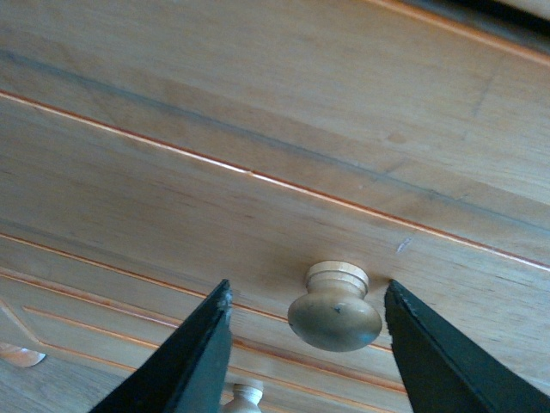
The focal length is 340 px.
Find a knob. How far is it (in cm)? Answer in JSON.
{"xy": [335, 314], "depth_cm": 8.5}
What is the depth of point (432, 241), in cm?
8.0
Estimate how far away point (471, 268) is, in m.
0.085
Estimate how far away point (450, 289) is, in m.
0.093
